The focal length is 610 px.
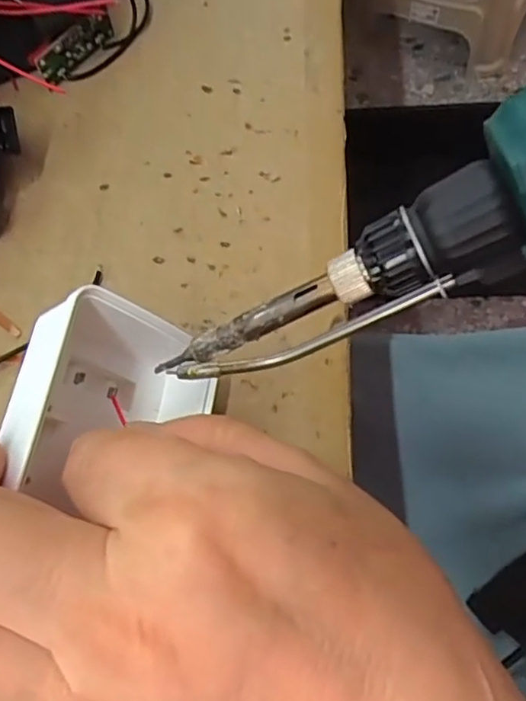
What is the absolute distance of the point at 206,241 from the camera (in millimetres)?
236

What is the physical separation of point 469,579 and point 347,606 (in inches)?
12.19

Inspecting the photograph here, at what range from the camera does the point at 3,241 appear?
241 millimetres

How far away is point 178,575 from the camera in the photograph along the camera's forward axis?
0.11m

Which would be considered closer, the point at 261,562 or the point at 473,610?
the point at 261,562

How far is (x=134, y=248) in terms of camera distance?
238 mm

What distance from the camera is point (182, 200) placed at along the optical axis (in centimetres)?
24.6

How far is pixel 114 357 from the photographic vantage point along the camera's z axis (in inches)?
7.71

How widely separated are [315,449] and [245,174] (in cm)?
11.7

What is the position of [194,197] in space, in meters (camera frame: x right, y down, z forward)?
(-0.028, -0.061, 0.246)

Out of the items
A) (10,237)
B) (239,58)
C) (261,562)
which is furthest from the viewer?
(239,58)

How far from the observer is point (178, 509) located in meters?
0.11

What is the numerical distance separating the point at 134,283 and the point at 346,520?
13.9 cm

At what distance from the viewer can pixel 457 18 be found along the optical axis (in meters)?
1.25

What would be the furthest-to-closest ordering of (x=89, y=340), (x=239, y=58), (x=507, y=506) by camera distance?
(x=507, y=506) → (x=239, y=58) → (x=89, y=340)

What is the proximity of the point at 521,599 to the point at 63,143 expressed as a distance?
36.9cm

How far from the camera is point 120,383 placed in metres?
0.20

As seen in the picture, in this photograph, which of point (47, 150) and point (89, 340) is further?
point (47, 150)

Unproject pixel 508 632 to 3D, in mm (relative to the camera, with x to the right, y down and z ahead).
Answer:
(153, 175, 375)

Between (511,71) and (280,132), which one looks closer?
(280,132)

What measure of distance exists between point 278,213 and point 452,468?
216 millimetres

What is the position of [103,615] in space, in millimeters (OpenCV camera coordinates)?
(-29, 47, 108)

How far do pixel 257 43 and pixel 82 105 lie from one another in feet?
0.28
